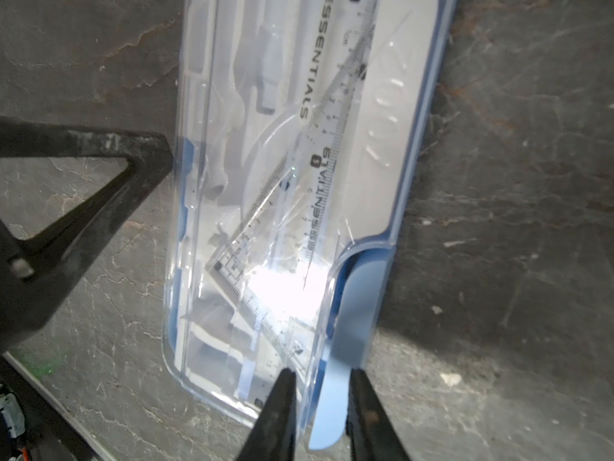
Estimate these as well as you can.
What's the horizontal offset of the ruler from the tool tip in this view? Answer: left: 24 millimeters
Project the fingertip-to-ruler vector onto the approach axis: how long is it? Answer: 33 millimeters
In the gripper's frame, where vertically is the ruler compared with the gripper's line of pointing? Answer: up: 19 millimeters
